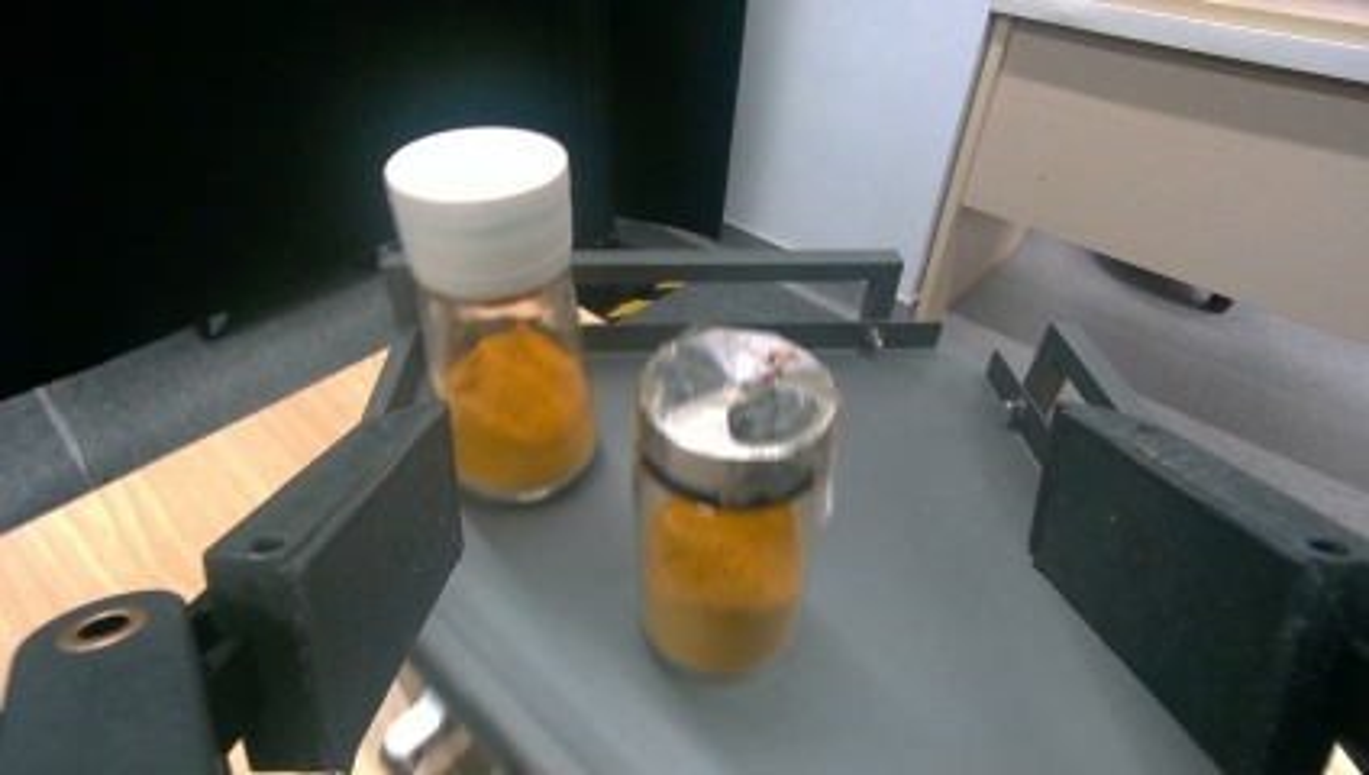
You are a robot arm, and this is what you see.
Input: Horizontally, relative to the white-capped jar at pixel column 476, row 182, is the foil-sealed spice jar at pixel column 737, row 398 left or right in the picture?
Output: Right.
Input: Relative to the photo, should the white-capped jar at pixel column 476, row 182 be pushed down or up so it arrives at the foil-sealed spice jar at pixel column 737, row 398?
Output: Down.
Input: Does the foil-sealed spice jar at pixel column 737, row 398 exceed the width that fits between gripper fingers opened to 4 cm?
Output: Yes.
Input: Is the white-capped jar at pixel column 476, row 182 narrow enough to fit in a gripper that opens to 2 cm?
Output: No.
